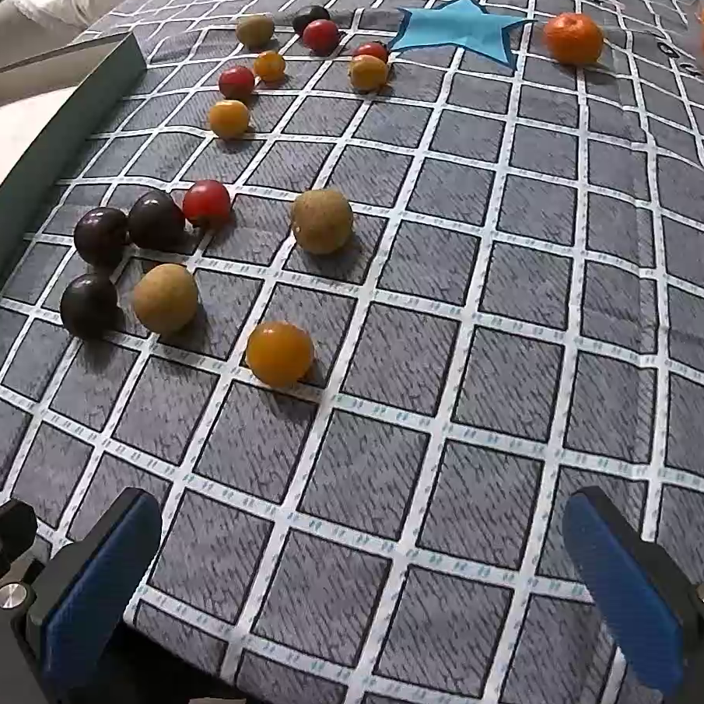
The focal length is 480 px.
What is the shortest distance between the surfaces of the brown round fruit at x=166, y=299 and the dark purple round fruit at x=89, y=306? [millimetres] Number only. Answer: 17
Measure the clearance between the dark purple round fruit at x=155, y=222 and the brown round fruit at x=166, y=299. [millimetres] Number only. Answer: 31
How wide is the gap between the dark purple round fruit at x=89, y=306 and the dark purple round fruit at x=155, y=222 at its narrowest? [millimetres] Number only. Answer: 25
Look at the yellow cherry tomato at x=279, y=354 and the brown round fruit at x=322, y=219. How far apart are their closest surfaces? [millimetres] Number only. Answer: 39
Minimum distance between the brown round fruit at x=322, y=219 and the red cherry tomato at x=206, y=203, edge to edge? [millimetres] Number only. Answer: 35
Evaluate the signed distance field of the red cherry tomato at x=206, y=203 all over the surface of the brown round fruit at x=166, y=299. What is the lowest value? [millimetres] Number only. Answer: 32
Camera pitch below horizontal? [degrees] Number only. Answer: 63
